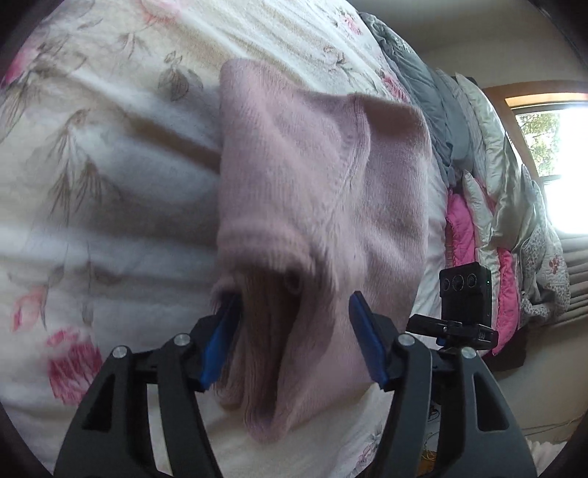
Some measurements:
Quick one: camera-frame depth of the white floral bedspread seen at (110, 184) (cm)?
about 8.8cm
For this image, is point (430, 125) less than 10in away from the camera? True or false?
false
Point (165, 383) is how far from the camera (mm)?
about 50mm
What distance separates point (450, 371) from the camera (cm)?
about 5.8cm
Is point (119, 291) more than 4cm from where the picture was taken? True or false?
true
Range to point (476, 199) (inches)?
about 23.8in
